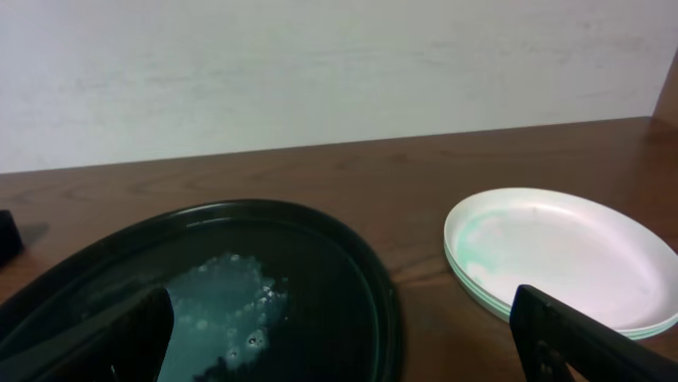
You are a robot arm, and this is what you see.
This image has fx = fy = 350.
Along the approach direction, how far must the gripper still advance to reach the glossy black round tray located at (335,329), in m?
0.137 meters.
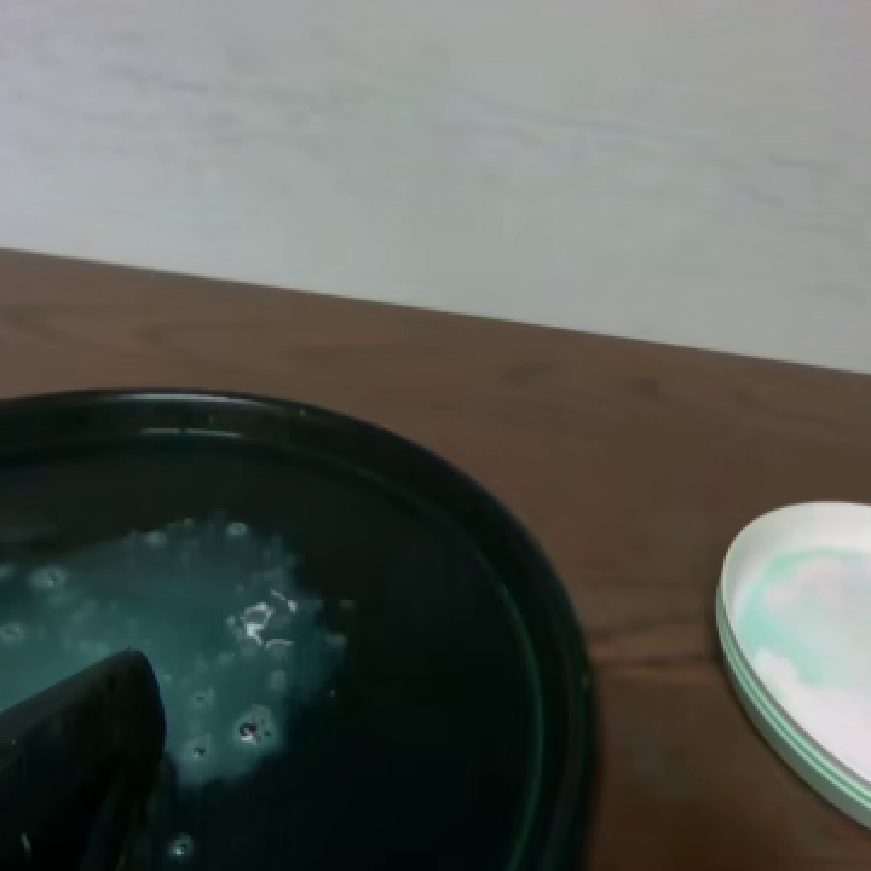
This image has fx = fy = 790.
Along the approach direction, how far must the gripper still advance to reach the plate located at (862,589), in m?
0.240 meters.
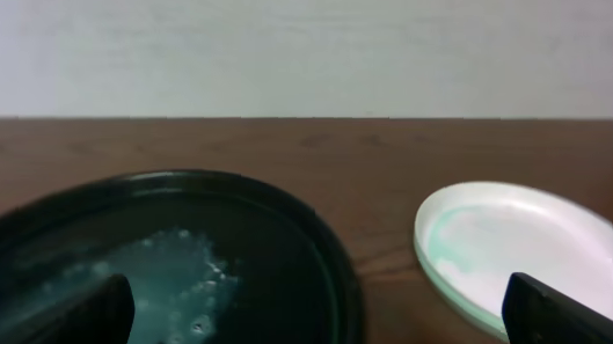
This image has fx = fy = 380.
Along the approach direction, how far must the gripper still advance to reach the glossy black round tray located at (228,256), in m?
0.204 meters.
